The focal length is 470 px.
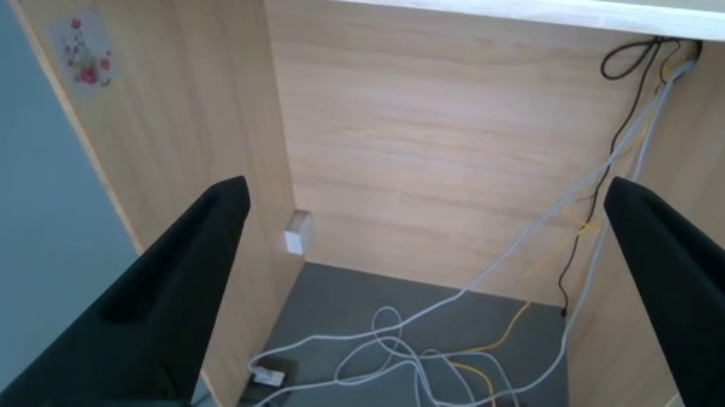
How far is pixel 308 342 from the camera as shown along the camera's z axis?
124.5 cm

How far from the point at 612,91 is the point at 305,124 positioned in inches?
24.34

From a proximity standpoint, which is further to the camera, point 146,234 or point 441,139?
point 441,139

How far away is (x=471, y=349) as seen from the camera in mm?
1186

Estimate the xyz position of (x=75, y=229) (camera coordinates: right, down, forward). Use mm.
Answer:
(-874, 79, 1542)

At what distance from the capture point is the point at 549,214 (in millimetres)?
1054

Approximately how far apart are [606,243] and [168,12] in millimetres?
925

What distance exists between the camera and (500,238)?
115.1 centimetres

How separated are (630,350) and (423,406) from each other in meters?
0.50

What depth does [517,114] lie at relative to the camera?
914mm

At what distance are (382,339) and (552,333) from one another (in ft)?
1.45

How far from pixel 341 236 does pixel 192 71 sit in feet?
2.19

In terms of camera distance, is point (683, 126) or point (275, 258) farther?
point (275, 258)

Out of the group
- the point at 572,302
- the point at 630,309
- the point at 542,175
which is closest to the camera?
the point at 630,309

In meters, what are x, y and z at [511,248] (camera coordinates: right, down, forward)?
(0.380, 0.114, 1.161)

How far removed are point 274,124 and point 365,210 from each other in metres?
0.32

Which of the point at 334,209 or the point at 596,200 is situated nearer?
the point at 596,200

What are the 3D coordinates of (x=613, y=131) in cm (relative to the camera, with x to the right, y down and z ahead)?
(49.1, -14.0, 88.4)

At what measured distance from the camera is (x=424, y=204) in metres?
1.14

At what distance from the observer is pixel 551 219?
3.486 feet

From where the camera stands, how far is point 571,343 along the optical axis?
113.6 centimetres

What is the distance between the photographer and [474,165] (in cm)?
101.9

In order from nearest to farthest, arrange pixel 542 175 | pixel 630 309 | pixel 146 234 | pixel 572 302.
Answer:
pixel 146 234, pixel 630 309, pixel 542 175, pixel 572 302
